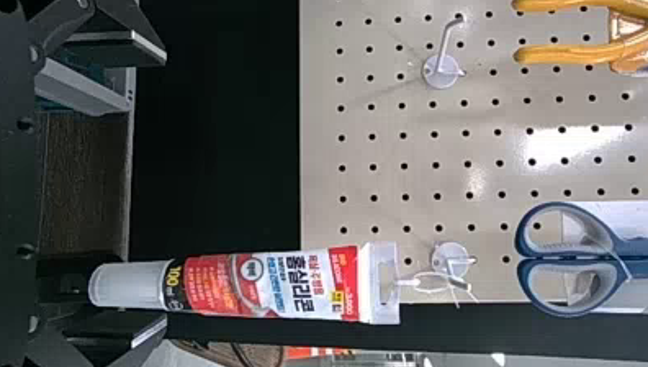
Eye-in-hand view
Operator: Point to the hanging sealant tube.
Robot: (261, 285)
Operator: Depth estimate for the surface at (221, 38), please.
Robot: 48.8 cm
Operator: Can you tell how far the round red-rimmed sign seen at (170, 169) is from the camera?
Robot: There isn't a round red-rimmed sign in this view.
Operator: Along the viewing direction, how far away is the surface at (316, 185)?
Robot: 33.7 cm
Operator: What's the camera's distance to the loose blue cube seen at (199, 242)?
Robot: I can't answer that: there isn't a loose blue cube in the photo.
